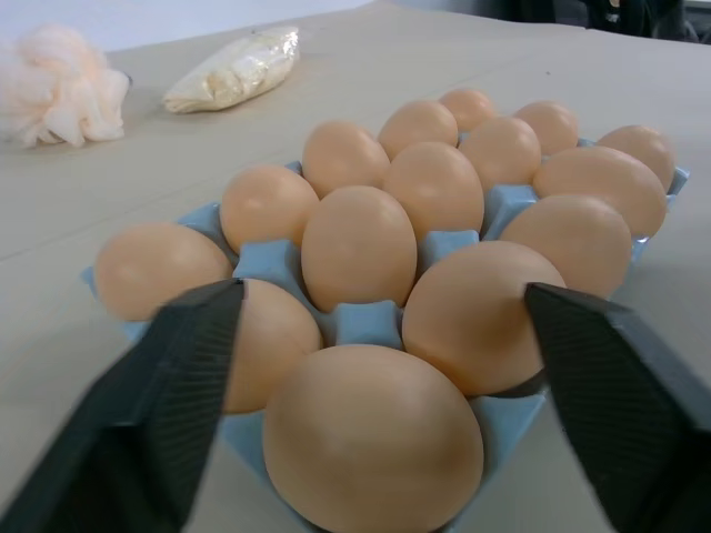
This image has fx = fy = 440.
Prompt: What's the depth to the spot at pixel (536, 205), in mm?
Response: About 152 millimetres.

Prompt: At what distance from the camera does the corner egg at (371, 440) appear, in mm? If it isn't there, say "N/A".
Response: About 83 millimetres.

Prompt: Between the spot at pixel (360, 351) and the spot at pixel (433, 151), what's closest to the camera?
Response: The spot at pixel (360, 351).

